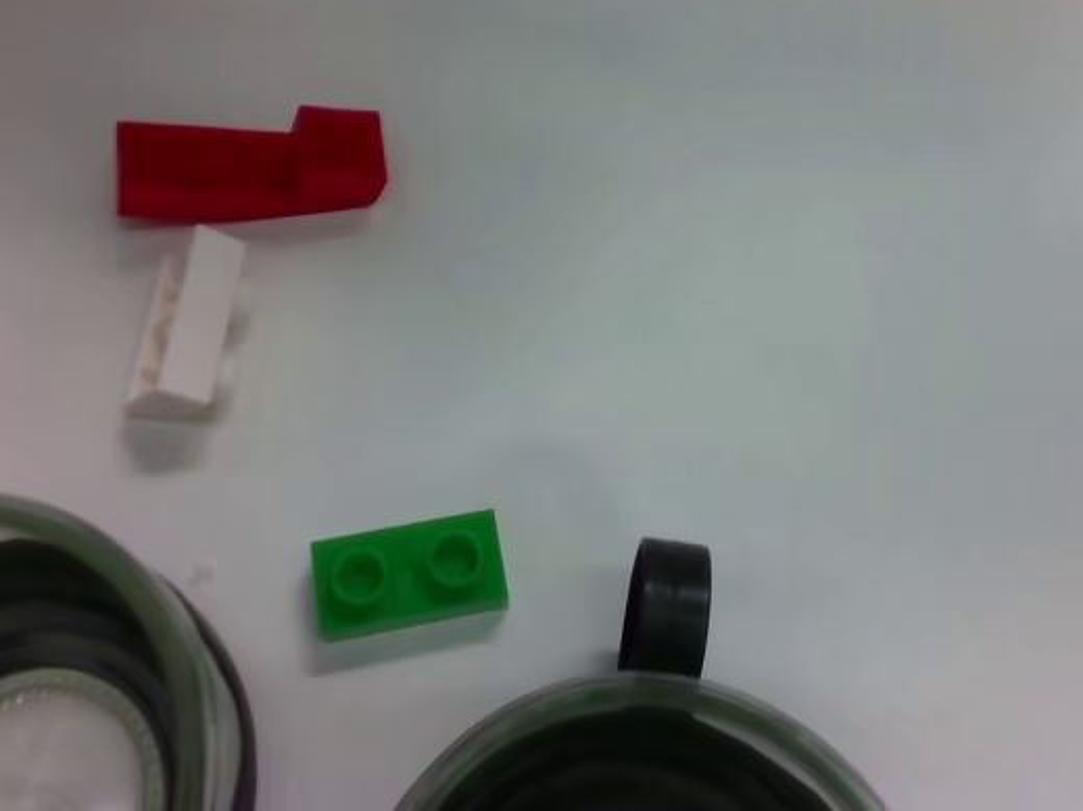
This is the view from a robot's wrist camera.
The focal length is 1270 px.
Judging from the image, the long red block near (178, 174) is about 4.9 cm long.
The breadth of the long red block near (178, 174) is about 1.7 cm.
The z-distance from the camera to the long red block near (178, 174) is 23.9 cm.
